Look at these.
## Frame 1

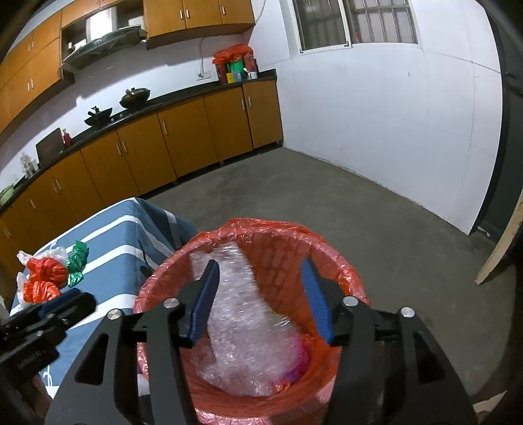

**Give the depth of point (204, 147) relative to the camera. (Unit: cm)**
170.6 cm

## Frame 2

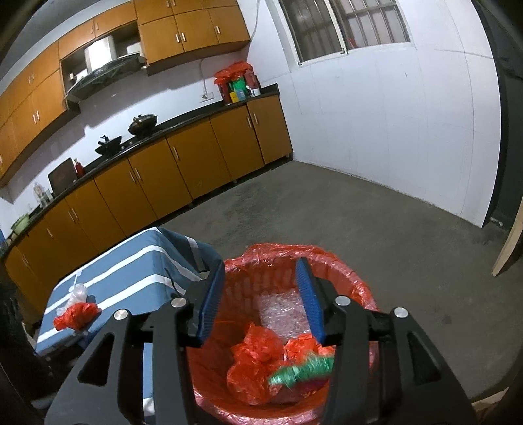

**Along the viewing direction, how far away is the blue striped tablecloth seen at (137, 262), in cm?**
42.4 cm

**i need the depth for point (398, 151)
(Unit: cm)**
104.3 cm

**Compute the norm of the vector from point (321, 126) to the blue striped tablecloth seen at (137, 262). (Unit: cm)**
165.1 cm

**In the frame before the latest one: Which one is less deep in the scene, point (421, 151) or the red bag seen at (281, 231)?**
the red bag seen at (281, 231)

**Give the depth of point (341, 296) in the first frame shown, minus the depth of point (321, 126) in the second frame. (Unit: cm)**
-148.9 cm

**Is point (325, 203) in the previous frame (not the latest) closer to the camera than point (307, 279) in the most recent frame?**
no

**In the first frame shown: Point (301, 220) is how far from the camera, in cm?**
110.1 cm

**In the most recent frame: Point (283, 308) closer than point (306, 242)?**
yes

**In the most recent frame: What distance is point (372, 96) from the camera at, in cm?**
100.0 cm

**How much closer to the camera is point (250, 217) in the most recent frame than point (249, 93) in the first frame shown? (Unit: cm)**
21.6 cm

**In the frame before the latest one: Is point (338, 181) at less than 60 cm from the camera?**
no

